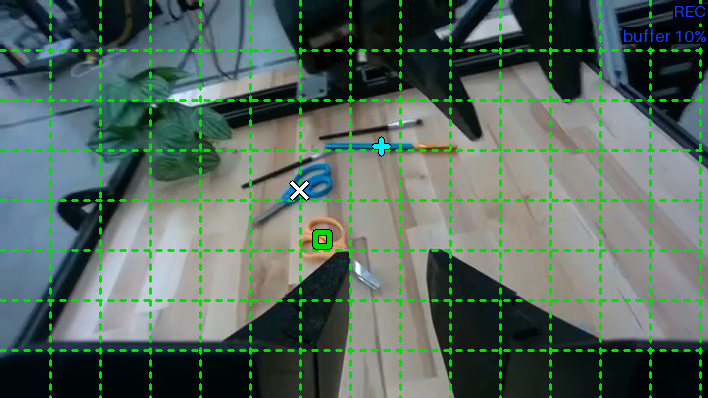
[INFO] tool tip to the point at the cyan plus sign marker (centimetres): 39.0
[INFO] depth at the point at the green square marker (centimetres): 39.9
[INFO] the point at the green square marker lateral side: left
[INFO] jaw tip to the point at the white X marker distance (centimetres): 36.1
